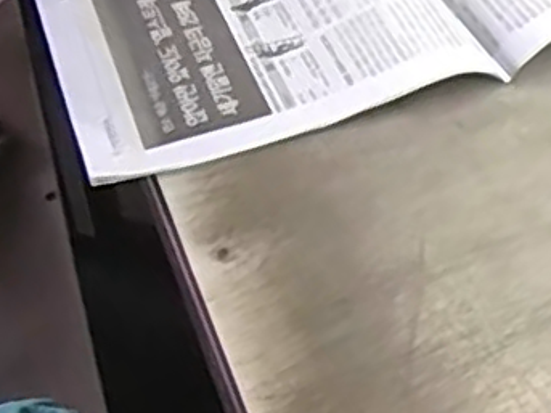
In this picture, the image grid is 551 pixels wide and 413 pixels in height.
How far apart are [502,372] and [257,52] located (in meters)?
0.28

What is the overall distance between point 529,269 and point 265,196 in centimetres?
14.9

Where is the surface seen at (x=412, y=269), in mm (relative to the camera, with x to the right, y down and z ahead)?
(71, 33, 521)

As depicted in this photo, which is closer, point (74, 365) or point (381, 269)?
point (381, 269)

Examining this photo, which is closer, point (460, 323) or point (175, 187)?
point (460, 323)

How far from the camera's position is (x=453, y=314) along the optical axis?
500mm

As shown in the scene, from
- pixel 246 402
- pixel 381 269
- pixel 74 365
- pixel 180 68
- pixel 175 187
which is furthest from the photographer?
pixel 74 365

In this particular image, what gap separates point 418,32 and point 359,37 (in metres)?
0.04

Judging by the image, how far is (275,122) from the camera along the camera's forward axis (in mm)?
606

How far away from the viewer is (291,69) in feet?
2.11

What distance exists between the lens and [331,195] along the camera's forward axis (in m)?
0.56

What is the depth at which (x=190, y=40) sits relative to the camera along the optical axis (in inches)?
26.33

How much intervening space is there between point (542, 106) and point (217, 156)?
0.20 meters

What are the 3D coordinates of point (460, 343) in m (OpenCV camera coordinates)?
(0.091, 0.067, 0.488)

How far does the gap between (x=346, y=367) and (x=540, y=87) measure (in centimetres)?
24.5

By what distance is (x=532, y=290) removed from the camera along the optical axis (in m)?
0.51

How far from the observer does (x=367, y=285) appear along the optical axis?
513 mm

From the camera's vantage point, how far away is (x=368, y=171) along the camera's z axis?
57.6 cm

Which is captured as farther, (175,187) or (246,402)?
(175,187)

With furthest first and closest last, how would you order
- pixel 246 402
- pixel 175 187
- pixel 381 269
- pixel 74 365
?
pixel 74 365 → pixel 175 187 → pixel 381 269 → pixel 246 402

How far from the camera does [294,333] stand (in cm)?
49.7

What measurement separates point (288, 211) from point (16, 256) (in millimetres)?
540

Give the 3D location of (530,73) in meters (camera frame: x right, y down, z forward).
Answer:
(0.160, -0.083, 0.632)
